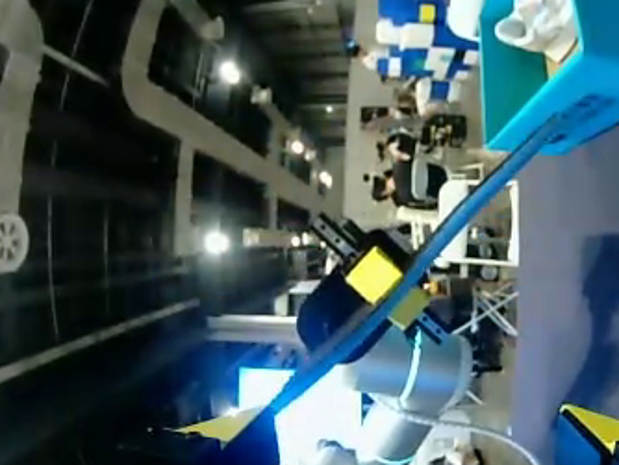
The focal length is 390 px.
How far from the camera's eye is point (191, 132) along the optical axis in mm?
5865

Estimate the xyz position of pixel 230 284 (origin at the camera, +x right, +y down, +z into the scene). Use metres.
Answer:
(-1.383, 0.855, 6.631)

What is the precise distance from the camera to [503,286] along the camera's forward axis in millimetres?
3008

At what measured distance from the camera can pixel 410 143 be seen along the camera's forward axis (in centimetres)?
521.1

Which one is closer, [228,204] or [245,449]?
[245,449]

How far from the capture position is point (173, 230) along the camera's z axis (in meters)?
5.633

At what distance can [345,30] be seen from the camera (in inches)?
247.88

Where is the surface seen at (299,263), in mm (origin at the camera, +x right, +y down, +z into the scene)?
(-182, 540, 6796)

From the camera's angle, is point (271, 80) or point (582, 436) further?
point (271, 80)

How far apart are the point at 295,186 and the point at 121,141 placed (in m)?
3.297

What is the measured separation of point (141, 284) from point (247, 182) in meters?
2.785

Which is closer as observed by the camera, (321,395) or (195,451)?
(195,451)

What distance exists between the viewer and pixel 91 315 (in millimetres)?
4287

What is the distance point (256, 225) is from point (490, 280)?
14.904 ft

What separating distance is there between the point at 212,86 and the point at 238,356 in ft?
14.686

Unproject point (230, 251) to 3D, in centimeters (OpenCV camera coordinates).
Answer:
(-138.0, 29.6, 669.8)

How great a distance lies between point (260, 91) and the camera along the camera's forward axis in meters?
6.904

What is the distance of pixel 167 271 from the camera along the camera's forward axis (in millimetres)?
5507

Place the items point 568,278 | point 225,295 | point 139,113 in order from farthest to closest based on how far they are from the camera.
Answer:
point 225,295 > point 139,113 > point 568,278

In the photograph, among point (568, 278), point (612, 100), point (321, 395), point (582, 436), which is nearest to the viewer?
point (582, 436)

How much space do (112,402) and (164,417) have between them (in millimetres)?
999

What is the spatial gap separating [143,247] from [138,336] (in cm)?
119.1

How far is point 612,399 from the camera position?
0.377 m
